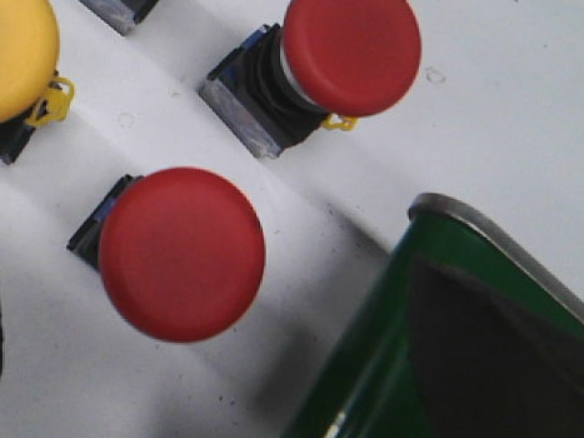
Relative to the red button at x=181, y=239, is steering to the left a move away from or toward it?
toward
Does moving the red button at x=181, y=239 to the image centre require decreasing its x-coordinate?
no
